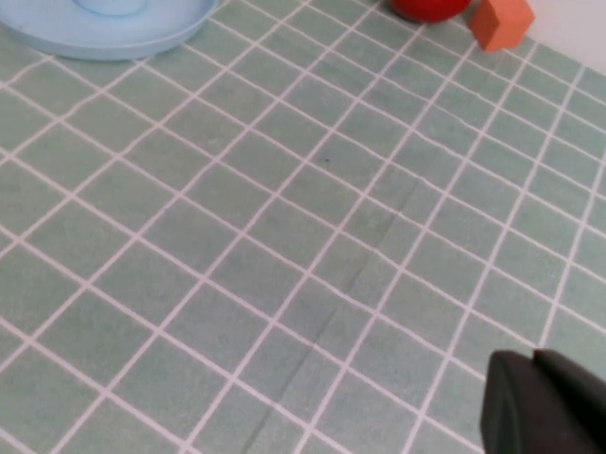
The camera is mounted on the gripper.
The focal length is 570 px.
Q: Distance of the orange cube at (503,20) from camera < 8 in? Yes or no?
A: No
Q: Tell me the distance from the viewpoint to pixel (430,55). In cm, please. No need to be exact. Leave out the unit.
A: 49
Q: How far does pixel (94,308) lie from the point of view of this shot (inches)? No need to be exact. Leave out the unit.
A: 12
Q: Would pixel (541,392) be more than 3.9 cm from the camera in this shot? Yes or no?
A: Yes
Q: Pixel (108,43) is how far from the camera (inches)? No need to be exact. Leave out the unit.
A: 16
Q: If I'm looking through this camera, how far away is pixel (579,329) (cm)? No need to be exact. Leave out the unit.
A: 35
